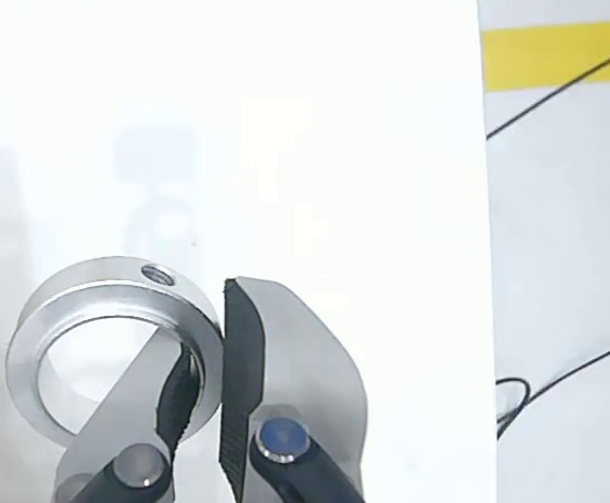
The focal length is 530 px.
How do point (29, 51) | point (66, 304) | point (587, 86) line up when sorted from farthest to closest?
point (587, 86)
point (29, 51)
point (66, 304)

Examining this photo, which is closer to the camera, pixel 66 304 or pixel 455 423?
pixel 66 304

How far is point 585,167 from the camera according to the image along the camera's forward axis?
3.114 feet

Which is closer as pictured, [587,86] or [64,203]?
[64,203]

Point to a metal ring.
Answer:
[115,342]

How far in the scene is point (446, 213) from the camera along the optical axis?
1.021 ft

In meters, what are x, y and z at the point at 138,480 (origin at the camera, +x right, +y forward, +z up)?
(-0.026, 0.078, -0.036)

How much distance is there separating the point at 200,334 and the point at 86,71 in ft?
0.714

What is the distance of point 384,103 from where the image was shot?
0.306m

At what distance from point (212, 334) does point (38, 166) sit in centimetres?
20.9

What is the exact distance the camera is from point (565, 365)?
0.922m

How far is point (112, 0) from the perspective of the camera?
284 millimetres

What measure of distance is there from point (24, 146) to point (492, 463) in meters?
0.318

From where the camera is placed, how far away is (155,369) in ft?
0.365

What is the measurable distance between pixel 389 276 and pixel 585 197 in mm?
764

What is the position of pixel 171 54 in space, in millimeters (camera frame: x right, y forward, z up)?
(-73, 289, 104)

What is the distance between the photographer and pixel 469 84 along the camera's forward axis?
0.313m

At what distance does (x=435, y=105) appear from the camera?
0.310 m
